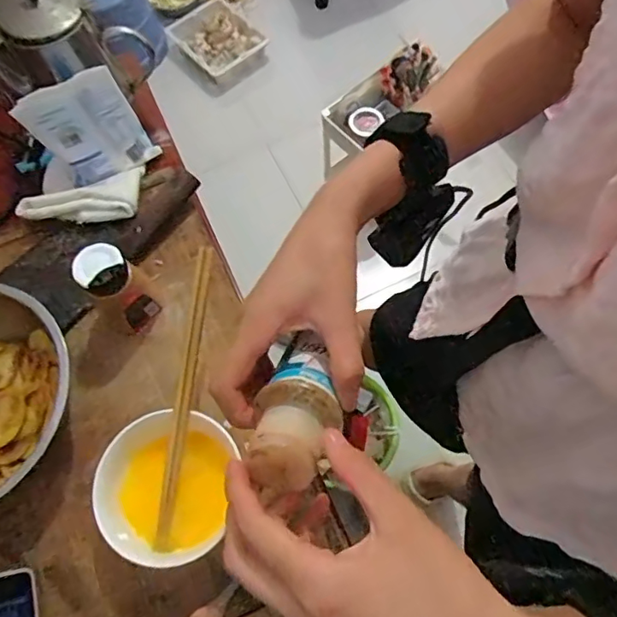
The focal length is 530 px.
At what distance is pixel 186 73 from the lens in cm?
175.1

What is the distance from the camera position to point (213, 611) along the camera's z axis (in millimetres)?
462

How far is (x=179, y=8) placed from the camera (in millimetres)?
1858

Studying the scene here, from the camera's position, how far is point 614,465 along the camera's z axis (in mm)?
335

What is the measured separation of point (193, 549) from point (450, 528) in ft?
2.85

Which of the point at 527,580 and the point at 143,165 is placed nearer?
the point at 527,580

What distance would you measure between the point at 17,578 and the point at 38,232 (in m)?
0.36

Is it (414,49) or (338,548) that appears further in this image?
(414,49)

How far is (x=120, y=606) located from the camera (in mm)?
469

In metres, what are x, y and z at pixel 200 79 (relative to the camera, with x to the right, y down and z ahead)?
(-0.358, -0.756, 1.750)

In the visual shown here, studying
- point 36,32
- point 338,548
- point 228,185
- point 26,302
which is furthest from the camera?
point 228,185

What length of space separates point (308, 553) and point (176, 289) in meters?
0.42

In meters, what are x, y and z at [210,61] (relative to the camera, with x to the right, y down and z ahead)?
(-0.329, -0.833, 1.781)

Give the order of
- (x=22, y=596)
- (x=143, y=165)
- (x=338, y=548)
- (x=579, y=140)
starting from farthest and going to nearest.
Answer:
(x=143, y=165) → (x=22, y=596) → (x=338, y=548) → (x=579, y=140)

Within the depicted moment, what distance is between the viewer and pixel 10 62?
62.4cm

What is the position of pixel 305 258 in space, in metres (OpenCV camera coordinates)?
(-0.002, -0.029, 0.303)

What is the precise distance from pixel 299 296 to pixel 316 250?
0.03m

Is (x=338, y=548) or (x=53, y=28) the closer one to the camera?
(x=338, y=548)

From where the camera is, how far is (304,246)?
30.7 cm

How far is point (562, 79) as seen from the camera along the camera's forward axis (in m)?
0.36

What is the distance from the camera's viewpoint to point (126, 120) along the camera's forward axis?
0.65 m

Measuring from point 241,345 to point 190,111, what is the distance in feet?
5.23

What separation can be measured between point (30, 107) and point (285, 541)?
0.54 metres
